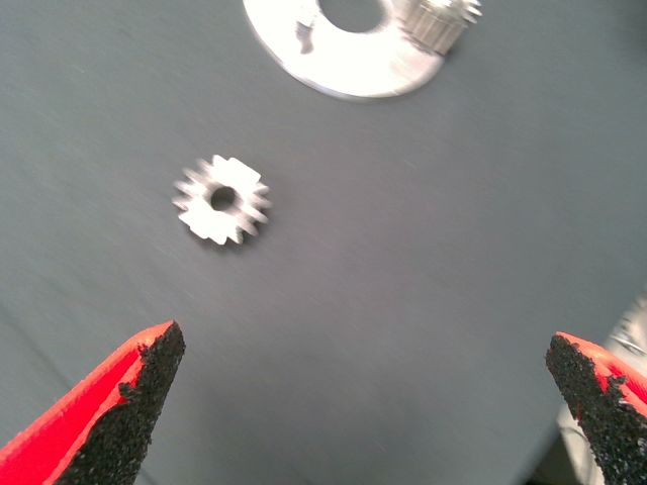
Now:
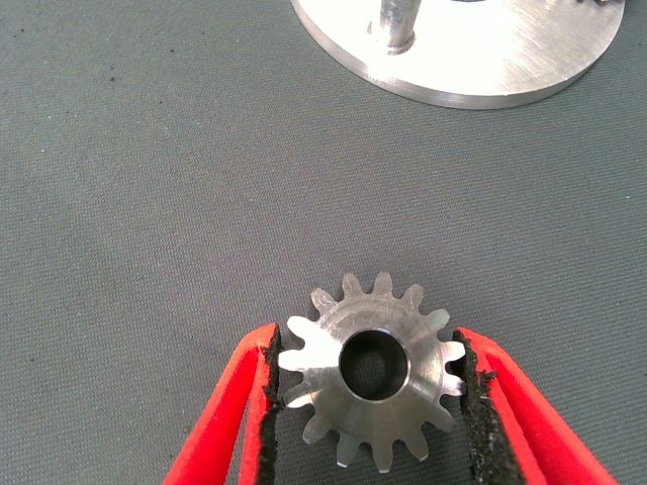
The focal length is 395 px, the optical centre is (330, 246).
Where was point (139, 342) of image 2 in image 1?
[127, 185]
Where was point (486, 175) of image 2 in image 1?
[337, 137]
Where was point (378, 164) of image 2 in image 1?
[277, 118]
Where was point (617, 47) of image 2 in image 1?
[435, 81]
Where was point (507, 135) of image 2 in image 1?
[355, 118]
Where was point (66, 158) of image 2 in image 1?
[93, 76]
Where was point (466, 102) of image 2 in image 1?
[335, 94]
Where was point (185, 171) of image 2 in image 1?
[164, 99]
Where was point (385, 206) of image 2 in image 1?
[276, 142]
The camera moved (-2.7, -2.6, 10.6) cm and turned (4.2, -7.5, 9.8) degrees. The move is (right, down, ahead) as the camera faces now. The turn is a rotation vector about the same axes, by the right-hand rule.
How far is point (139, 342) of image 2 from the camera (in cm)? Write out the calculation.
Same point in image 1: (127, 185)
Lens distortion: small
Without the rotation = (127, 185) rotated by (-4.2, 7.5, -9.8) degrees = (185, 246)
Shift in y = 246 - 342 = -96 px
Pixels from centre = 246 - 246 = 0 px
Depth = (focal length * move down - pixels from centre * move ahead) / shift = (395 * (-2.6) - 0 * 10.6) / (-96) = (-1027 - 0) / (-96) = -1027 / (-96) = 10.7 cm
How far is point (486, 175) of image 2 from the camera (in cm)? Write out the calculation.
Same point in image 1: (337, 137)
Lens distortion: small
Without the rotation = (337, 137) rotated by (-4.2, 7.5, -9.8) degrees = (372, 163)
Shift in x = 372 - 486 = -114 px
Pixels from centre = 372 - 330 = 42 px
Depth = (focal length * move right - pixels from centre * move ahead) / shift = (395 * (-2.7) - 42 * 10.6) / (-114) = (-1066.5 - 445.2) / (-114) = -1511.7 / (-114) = 13.3 cm
